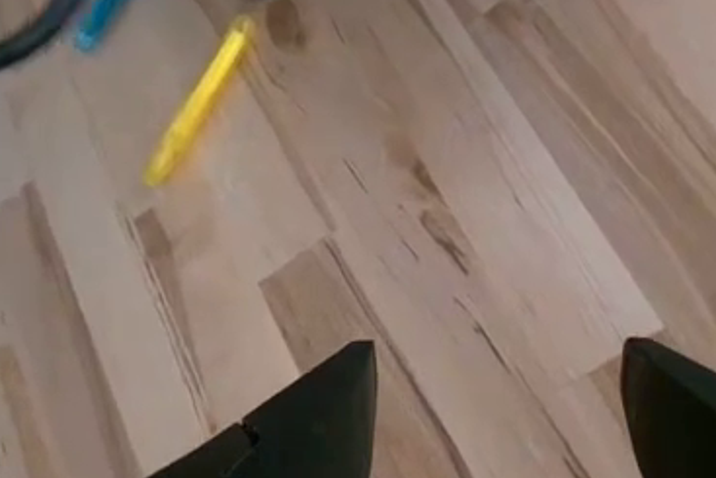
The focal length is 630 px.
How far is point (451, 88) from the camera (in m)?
0.260
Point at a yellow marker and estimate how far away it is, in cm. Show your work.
Pixel: (198, 106)
Opposite edges: (150, 186), (250, 20)
Size in pixels = √((250 − 150)² + (186 − 20)²) = 194 px
Actual size ≈ 9.0 cm
Depth = focal length × actual size / size in pixels = 630 × 9.0 / 194 = 29.2 cm
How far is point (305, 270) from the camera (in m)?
0.267
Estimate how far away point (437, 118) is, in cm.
25.9
